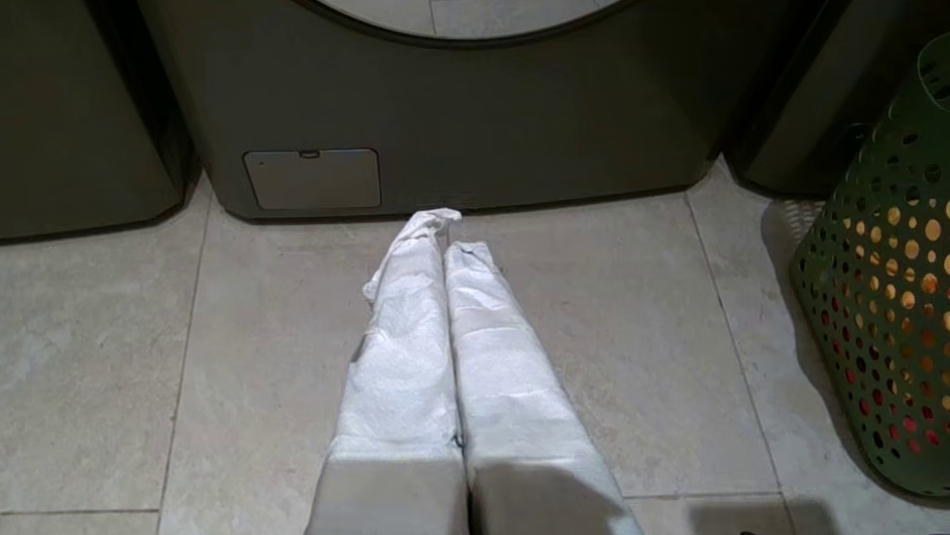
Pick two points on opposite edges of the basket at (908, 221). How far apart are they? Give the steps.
Physical size ≈ 40.4 cm
Endpoints: (908, 74), (908, 491)
Size in pixels = 491 - 74 = 417 px
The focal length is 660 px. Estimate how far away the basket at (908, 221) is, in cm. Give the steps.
Depth = focal length × physical size / size in pixels = 660 × 40.4 / 417 = 63.9 cm
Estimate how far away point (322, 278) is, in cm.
85.5
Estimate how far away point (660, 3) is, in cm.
62.4
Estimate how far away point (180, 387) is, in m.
0.783
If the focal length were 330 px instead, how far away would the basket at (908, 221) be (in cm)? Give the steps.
Depth = focal length × physical size / size in pixels = 330 × 40.4 / 417 = 32.0 cm
